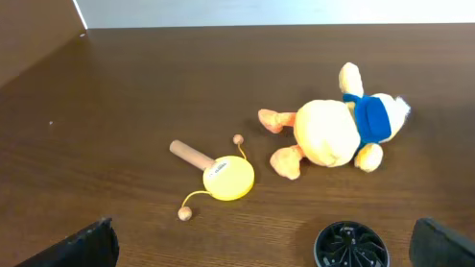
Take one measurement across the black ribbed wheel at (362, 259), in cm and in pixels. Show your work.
Real size ≈ 5.0 cm
Edge pixels: (316, 259), (389, 259)
Size in pixels = 389 - 316 = 73 px
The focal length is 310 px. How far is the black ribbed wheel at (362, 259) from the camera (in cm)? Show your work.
Depth = focal length · real size / size in pixels = 310 · 5.0 / 73 = 21.2 cm
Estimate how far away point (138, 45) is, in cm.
60.1
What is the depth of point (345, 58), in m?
0.487
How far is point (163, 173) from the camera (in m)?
0.331
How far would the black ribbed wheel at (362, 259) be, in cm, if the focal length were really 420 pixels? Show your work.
Depth = focal length · real size / size in pixels = 420 · 5.0 / 73 = 28.8 cm
